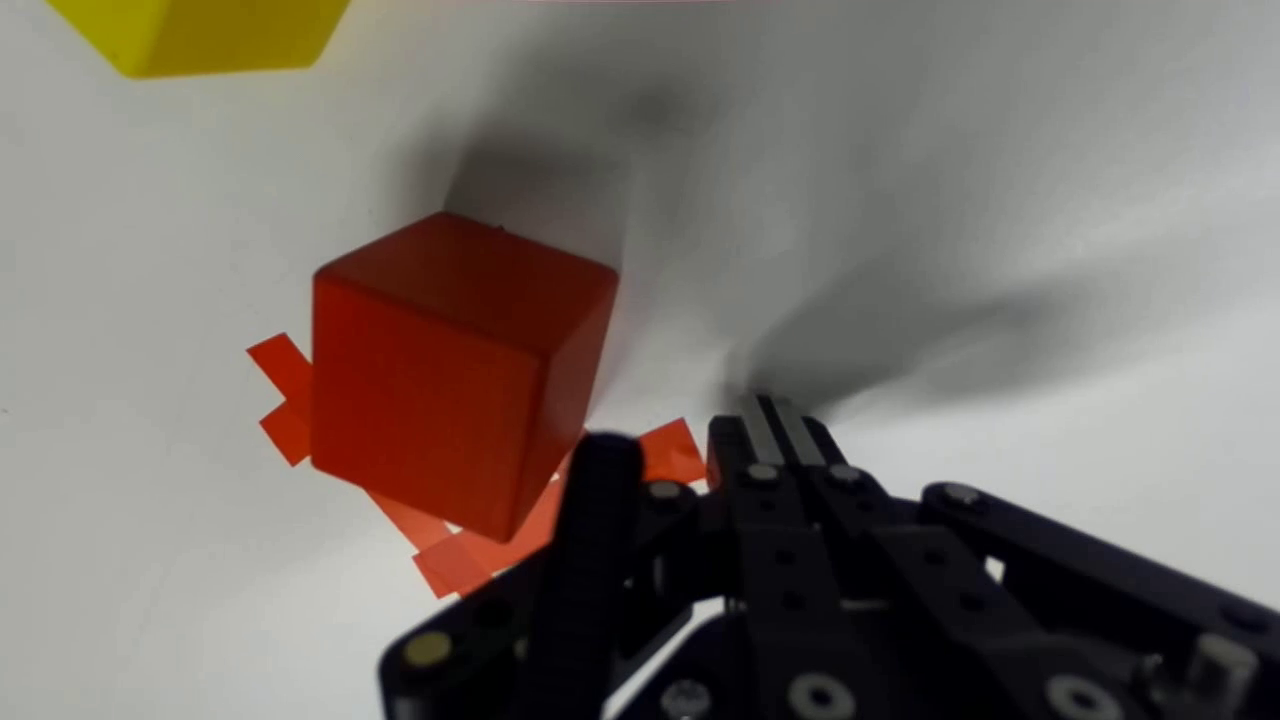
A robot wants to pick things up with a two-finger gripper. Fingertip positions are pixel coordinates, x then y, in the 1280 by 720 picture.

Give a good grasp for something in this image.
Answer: [[400, 184], [557, 497]]

